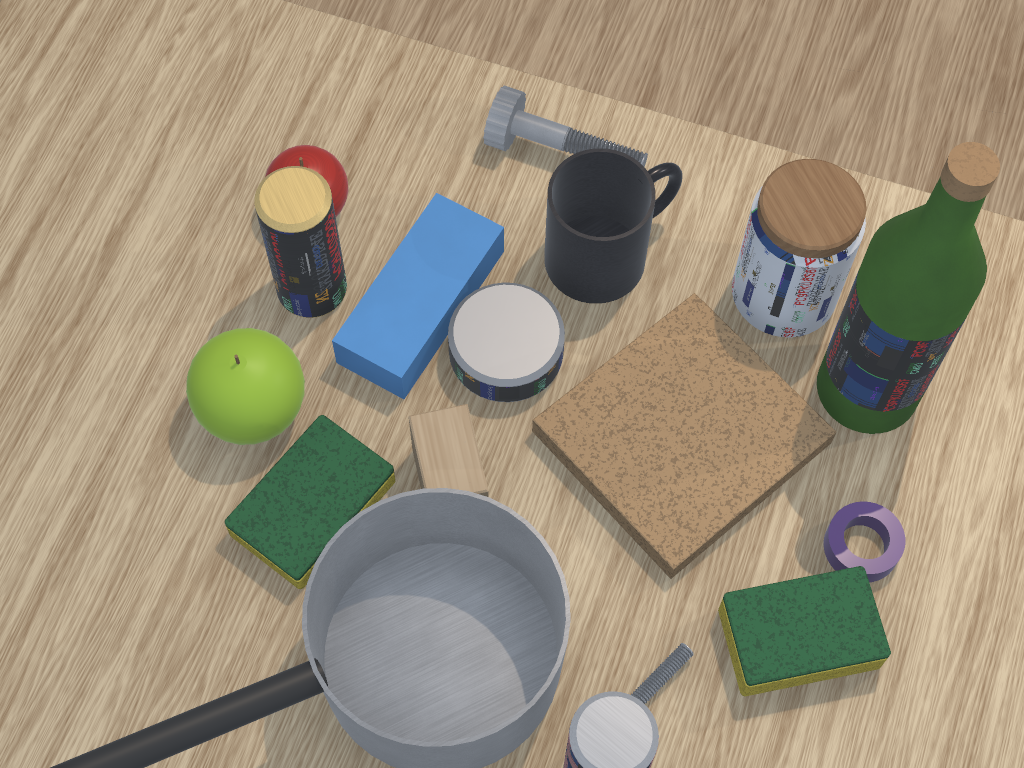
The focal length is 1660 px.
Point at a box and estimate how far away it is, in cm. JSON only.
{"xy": [682, 434], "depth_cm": 118.2}
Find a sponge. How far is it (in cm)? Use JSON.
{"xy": [803, 631], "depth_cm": 110.9}
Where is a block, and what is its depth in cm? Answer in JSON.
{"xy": [418, 295], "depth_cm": 121.2}
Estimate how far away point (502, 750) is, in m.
1.08
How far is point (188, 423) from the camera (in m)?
1.21
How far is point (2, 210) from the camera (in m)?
1.28
